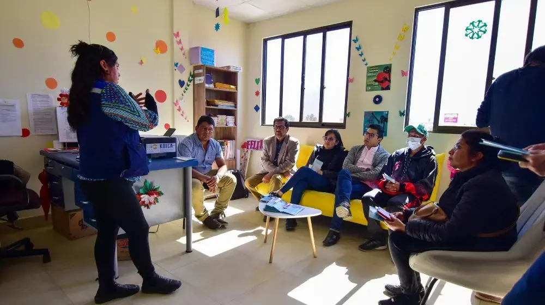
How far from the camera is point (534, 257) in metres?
1.22

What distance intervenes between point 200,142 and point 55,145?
1.46 metres

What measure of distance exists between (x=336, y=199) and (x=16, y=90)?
3.24 meters

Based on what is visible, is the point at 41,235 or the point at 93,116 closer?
the point at 93,116

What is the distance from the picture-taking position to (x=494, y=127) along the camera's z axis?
6.31ft

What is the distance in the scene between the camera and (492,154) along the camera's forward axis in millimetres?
1410

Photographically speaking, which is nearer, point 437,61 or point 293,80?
point 437,61

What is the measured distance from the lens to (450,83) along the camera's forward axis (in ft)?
10.5

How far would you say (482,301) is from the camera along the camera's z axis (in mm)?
1829

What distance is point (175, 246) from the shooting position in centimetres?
258

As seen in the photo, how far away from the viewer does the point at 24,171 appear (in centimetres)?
261

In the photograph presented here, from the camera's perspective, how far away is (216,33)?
4500mm

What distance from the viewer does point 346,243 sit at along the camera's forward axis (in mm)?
2746

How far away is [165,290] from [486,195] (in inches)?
73.2

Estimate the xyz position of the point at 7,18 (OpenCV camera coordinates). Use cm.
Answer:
(-244, -124, 270)

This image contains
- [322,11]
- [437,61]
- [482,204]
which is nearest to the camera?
[482,204]

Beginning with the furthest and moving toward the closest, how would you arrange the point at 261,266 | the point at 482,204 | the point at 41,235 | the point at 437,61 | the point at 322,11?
the point at 322,11 > the point at 437,61 > the point at 41,235 > the point at 261,266 > the point at 482,204

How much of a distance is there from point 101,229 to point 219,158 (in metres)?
1.62

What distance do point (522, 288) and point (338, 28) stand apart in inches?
153

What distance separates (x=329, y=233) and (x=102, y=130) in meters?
2.07

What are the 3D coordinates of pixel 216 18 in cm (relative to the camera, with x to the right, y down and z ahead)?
(-85, -203, 445)

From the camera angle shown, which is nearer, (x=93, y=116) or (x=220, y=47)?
(x=93, y=116)

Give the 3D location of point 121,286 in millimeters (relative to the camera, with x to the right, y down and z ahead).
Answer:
(-939, 837, 1822)
